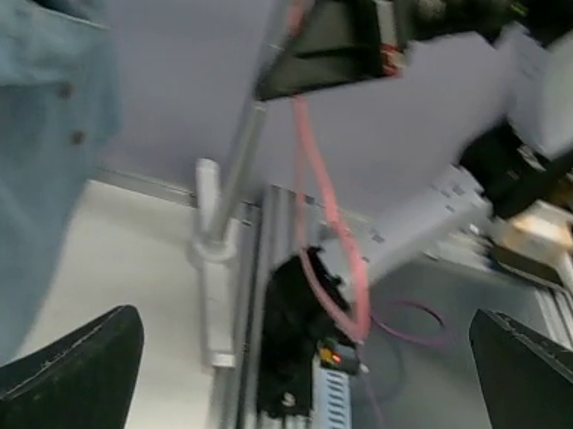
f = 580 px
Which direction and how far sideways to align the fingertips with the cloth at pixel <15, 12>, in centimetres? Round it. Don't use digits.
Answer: twenty-one centimetres left
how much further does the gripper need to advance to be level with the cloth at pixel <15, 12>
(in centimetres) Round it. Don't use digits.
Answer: twenty-nine centimetres
